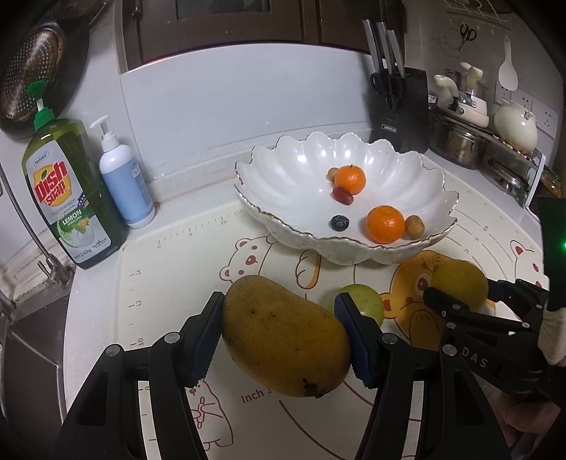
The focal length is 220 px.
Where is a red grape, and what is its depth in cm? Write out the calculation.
Position in the image: (341, 195)
Edge pixels: (332, 189), (351, 203)
Apparent size = sqrt((351 - 332)^2 + (203 - 189)^2) = 24 px
True size: about 3.2 cm
Depth = focal length * true size / apparent size = 220 * 3.2 / 24 = 29.3 cm
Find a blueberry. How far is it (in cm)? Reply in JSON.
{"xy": [339, 222], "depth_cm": 24.4}
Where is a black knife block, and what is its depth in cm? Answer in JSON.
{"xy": [402, 107], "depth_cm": 34.8}
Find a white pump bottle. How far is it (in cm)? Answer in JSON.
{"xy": [123, 177], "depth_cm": 23.9}
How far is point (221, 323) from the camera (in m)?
0.101
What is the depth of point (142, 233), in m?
0.290
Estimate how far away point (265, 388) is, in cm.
14.1
